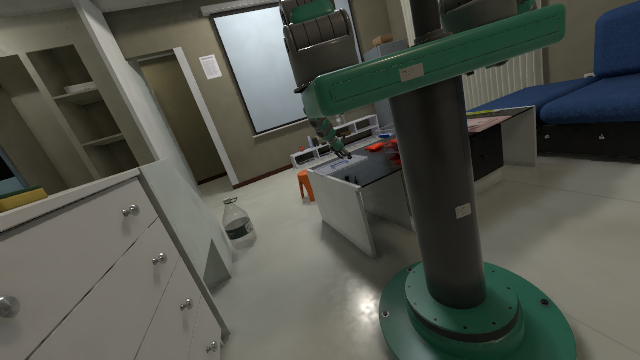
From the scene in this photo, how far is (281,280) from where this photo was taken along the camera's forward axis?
128.5 cm

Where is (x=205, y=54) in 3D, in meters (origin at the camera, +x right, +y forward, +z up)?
(-1.623, 3.314, 1.779)

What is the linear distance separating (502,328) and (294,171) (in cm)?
325.8

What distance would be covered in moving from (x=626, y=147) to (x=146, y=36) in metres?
4.67

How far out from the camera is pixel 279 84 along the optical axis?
366.8cm

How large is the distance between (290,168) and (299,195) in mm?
1544

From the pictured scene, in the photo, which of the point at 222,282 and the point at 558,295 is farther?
the point at 222,282

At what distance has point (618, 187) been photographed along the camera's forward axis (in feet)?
3.87

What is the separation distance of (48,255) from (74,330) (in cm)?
12.9

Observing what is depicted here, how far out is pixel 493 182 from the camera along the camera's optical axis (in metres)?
1.55

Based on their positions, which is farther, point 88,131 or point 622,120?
point 88,131

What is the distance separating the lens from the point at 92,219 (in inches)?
20.25

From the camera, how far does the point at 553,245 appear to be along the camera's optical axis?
0.97 meters

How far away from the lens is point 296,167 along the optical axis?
12.463ft

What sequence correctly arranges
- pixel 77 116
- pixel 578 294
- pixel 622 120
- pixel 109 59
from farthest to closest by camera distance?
pixel 77 116 > pixel 109 59 > pixel 622 120 > pixel 578 294

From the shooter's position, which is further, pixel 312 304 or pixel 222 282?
pixel 222 282

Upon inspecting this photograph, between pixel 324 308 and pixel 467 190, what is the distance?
773 mm

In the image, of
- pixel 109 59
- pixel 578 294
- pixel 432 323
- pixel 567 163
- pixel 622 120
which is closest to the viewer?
pixel 432 323

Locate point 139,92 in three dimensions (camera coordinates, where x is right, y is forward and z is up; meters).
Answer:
(-2.344, 3.035, 1.136)

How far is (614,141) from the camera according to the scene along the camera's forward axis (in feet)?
4.42

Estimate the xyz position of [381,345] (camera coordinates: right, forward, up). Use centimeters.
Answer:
(21.1, 80.2, -56.8)

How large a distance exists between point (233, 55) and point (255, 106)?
2.459 feet

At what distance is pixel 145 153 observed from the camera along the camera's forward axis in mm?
3107
